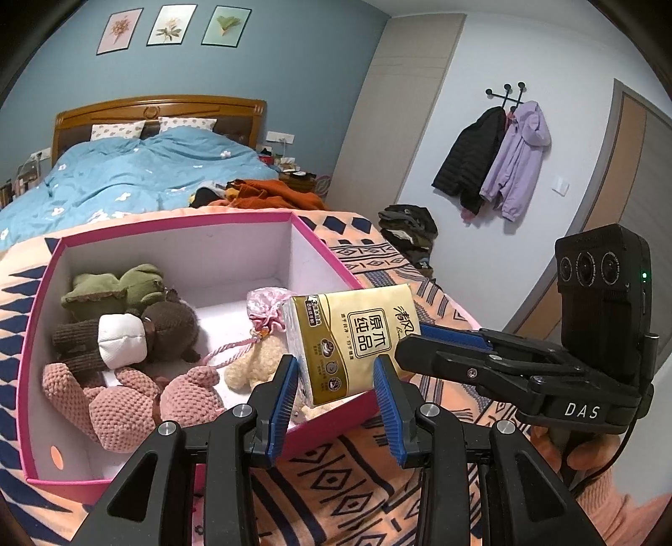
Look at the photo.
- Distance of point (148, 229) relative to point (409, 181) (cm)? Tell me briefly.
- Around 179.1 centimeters, point to point.
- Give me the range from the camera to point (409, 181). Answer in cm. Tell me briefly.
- 167.5 centimeters, roughly.
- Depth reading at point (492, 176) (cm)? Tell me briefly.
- Close to 105.3 centimeters.
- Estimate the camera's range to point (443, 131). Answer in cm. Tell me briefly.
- Maybe 136.1 centimeters.
